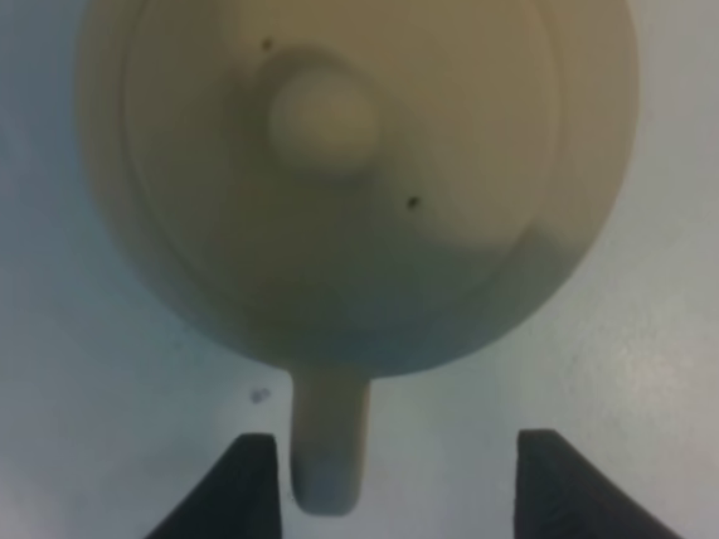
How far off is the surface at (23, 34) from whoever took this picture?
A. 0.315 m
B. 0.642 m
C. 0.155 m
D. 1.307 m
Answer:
C. 0.155 m
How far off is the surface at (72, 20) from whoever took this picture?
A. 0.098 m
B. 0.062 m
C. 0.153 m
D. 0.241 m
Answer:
C. 0.153 m
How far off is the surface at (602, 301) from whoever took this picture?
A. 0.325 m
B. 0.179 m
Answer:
B. 0.179 m
